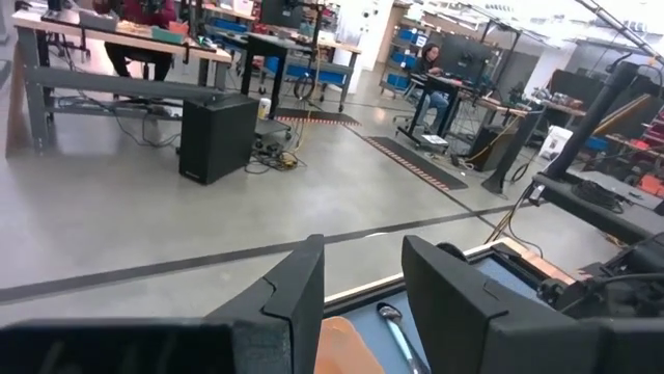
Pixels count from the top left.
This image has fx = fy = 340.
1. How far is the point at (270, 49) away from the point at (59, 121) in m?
1.89
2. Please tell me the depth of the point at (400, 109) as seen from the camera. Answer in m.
5.98
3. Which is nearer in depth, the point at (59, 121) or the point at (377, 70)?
point at (59, 121)
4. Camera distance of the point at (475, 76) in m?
4.42
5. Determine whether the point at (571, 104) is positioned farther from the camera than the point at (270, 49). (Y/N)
Y.
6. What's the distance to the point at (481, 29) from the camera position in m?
5.18
